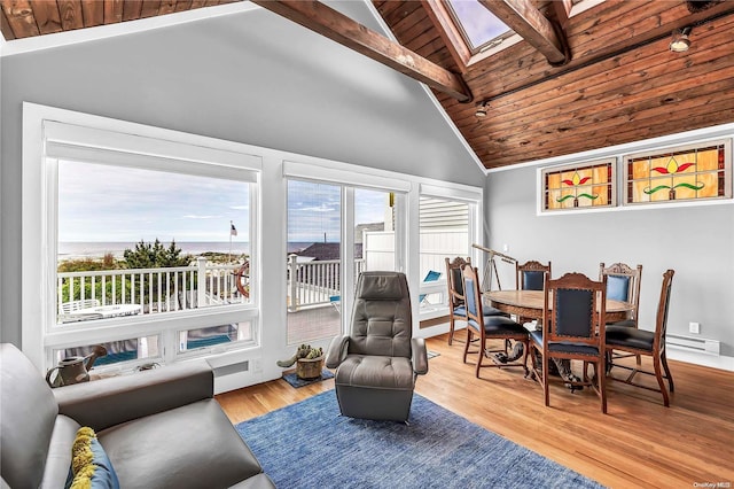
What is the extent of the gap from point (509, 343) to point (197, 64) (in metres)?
4.41

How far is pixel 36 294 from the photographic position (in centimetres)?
224

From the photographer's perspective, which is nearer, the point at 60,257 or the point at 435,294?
the point at 60,257

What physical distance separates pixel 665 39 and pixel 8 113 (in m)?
5.14

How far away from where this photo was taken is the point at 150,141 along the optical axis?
104 inches

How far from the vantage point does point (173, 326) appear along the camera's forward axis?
284 cm

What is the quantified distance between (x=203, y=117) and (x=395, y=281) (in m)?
2.20

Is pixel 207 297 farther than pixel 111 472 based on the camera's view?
Yes

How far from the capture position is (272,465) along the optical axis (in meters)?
2.06

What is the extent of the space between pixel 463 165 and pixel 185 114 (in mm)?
3939

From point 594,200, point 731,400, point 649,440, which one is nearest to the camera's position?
point 649,440

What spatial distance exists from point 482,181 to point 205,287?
4486 millimetres

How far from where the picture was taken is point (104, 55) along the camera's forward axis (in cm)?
248

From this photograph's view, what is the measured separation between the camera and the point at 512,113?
4.46 meters

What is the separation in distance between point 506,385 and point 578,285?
3.90 ft

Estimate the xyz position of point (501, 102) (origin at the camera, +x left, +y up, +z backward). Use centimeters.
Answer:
(-174, 183, -438)

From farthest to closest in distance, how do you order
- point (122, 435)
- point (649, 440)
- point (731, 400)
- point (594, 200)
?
point (594, 200) > point (731, 400) > point (649, 440) > point (122, 435)

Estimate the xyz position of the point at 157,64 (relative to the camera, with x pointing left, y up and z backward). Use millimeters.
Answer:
(1662, 1426, -2691)

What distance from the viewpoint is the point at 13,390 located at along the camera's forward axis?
1.22m

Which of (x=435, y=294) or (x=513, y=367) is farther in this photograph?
(x=435, y=294)

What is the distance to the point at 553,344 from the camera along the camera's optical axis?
9.36 feet

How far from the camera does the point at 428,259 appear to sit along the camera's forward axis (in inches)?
211

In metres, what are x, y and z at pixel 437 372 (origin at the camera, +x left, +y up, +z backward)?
(-0.73, -1.33, -3.52)
